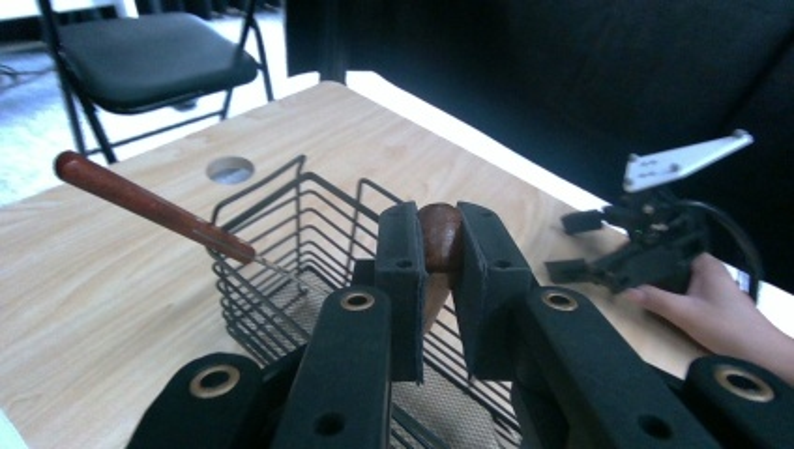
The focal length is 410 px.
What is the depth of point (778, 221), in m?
0.995
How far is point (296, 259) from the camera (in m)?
0.351
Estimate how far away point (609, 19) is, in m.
1.037
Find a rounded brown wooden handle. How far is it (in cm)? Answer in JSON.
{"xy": [87, 174], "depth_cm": 16.0}
